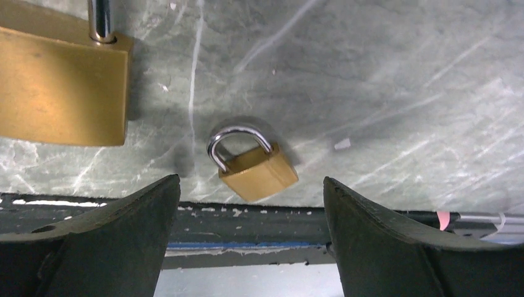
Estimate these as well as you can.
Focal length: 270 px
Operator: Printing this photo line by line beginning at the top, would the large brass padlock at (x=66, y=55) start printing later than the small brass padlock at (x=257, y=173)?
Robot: no
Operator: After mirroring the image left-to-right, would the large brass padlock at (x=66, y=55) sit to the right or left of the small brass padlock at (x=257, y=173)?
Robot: right
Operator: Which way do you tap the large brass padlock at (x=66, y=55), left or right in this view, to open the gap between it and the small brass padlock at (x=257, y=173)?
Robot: left
